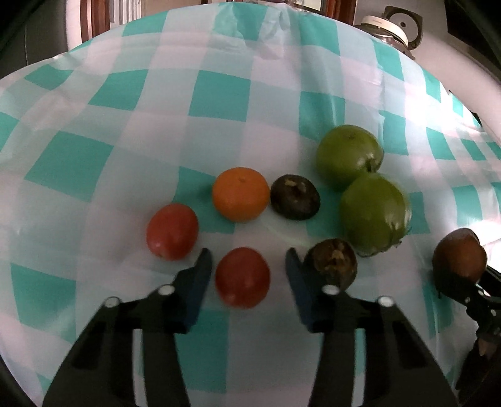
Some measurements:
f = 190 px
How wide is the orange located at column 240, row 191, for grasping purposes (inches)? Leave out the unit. 1.6
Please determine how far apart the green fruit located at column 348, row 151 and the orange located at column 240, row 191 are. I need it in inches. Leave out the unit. 3.6
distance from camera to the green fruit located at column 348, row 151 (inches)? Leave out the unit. 5.4
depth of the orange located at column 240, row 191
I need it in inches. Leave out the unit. 5.1
